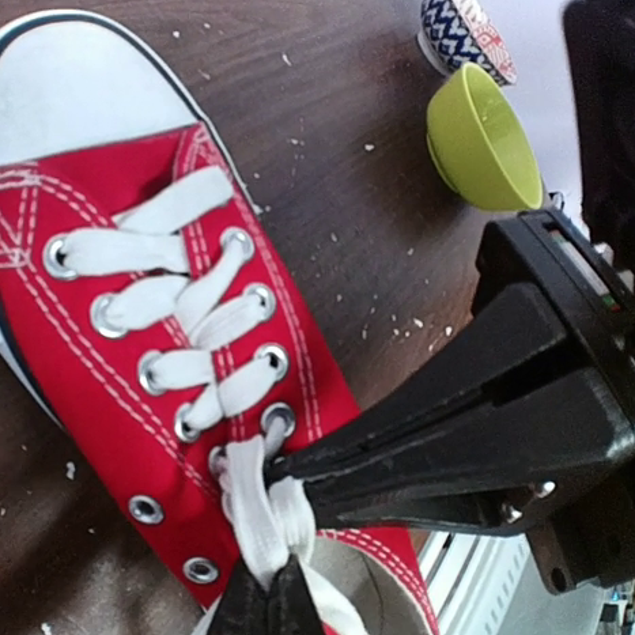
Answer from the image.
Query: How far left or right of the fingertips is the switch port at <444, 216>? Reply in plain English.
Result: I don't see a switch port.
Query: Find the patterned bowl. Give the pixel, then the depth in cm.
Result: <467, 27>, 27.0cm
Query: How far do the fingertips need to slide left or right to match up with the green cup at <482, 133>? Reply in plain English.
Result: The arm's lateral step to align the jaws with the green cup at <482, 133> is 12.7cm right.
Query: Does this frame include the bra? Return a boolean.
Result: false
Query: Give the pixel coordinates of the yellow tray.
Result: This image doesn't seem to have a yellow tray in it.
